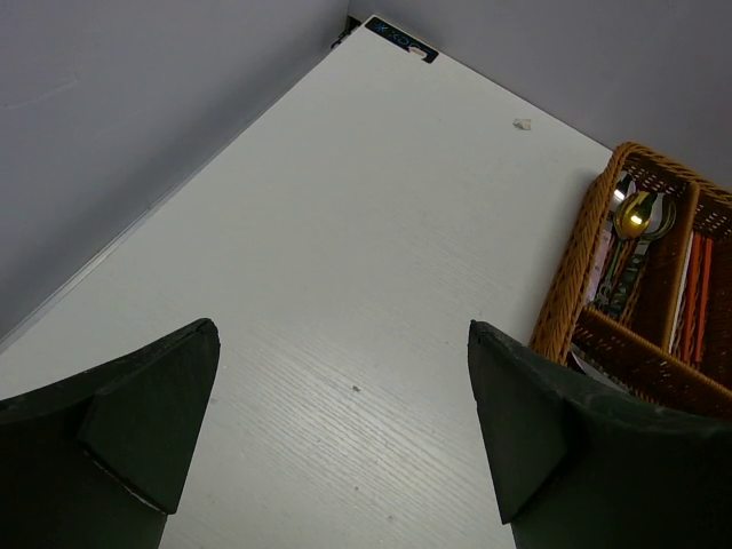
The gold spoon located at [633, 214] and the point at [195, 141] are 51cm apart.
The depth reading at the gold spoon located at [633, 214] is 53cm.
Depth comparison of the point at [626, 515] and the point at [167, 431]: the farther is the point at [167, 431].
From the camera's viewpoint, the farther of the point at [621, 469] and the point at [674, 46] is the point at [674, 46].
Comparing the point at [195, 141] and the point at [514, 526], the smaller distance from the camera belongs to the point at [514, 526].
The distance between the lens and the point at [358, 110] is 55cm.
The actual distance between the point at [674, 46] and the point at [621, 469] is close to 62cm.
